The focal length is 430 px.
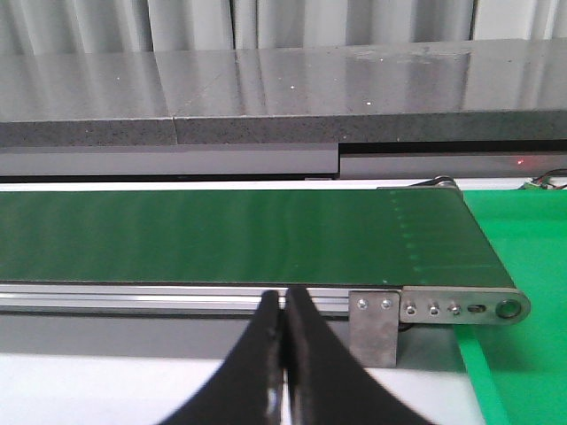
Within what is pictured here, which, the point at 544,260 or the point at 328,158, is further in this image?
the point at 328,158

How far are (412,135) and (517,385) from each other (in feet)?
1.133

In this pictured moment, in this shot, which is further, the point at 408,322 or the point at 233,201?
the point at 233,201

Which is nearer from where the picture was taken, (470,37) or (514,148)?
(514,148)

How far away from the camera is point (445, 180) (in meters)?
0.442

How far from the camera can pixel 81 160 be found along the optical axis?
0.647m

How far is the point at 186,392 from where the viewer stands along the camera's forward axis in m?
0.323

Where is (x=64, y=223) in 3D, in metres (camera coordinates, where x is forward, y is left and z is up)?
(0.408, 0.208, -0.019)

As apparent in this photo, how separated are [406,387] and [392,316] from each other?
0.177 feet

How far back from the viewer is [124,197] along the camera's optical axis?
447mm

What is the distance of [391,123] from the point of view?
0.565 meters

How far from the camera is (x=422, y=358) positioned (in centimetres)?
33.2

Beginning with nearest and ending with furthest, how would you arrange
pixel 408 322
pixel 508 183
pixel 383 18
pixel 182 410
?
pixel 182 410 → pixel 408 322 → pixel 508 183 → pixel 383 18

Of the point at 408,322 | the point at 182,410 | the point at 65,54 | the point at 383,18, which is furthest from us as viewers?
the point at 65,54

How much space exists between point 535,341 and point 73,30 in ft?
4.106

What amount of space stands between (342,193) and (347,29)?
761mm

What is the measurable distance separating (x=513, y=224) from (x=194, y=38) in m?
0.888

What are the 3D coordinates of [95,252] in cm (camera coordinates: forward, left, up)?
(36.0, 15.8, -4.1)

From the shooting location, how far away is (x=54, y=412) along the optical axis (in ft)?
1.029

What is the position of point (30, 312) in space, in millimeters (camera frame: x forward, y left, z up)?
(406, 238, -102)

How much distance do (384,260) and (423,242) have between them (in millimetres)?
41

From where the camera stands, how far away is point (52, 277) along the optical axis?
1.095 feet

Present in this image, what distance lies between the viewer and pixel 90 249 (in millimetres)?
366
